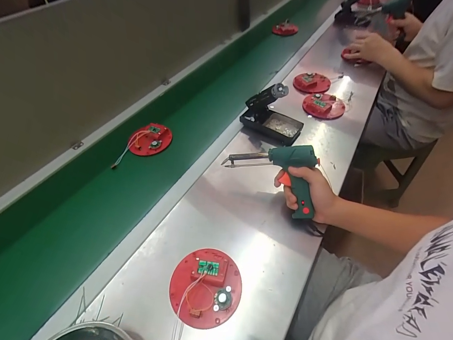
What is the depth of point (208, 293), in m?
0.380
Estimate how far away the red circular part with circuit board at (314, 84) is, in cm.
80.3
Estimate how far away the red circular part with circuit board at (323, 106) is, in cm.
70.3
